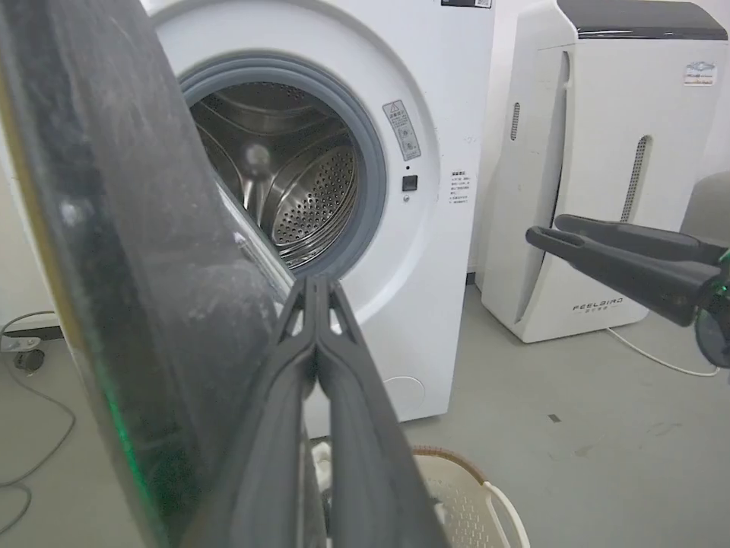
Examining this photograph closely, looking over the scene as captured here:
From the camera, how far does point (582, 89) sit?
2.304 feet

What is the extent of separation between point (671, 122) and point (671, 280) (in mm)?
780

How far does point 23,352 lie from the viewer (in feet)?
2.819

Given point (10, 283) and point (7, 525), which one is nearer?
point (7, 525)

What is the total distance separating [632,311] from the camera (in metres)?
1.017

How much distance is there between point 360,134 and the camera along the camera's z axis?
1.588ft

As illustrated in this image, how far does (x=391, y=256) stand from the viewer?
0.578 metres

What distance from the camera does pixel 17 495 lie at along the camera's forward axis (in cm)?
57.4

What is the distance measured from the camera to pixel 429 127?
496mm

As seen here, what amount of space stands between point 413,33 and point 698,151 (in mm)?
765

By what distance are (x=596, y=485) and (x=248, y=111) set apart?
3.069 feet

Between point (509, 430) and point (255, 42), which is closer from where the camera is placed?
point (255, 42)

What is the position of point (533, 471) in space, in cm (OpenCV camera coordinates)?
(28.7, 34.0, 67.0)

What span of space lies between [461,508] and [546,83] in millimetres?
762

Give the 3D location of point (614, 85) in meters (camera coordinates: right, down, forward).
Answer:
(0.463, -0.352, 0.717)

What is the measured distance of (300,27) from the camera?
41.1 cm

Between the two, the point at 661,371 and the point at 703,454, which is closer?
the point at 703,454

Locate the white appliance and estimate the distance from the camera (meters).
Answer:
(601,189), 0.803 meters
